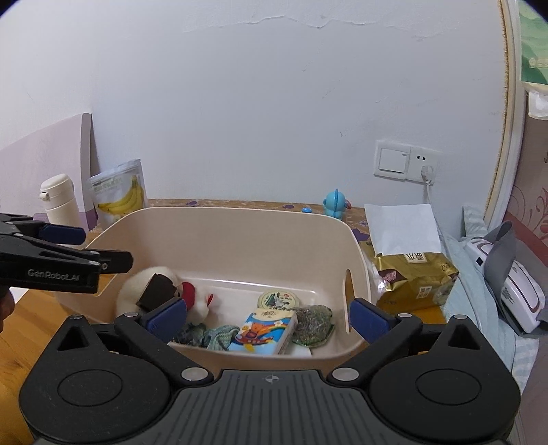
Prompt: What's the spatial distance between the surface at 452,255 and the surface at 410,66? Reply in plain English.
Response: In the real scene, the surface at 452,255 and the surface at 410,66 are separated by 43.4 centimeters, point to point.

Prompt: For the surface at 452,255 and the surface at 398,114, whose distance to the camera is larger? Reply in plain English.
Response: Comparing the surface at 452,255 with the surface at 398,114, the object at greater depth is the surface at 398,114.

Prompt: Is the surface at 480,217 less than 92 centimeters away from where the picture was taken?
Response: Yes.

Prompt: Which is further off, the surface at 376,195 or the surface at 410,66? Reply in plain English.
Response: Of the pair the surface at 376,195 and the surface at 410,66, the one farther out is the surface at 376,195.

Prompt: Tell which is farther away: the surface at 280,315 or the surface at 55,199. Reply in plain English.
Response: Of the surface at 280,315 and the surface at 55,199, the more distant from the viewpoint is the surface at 55,199.

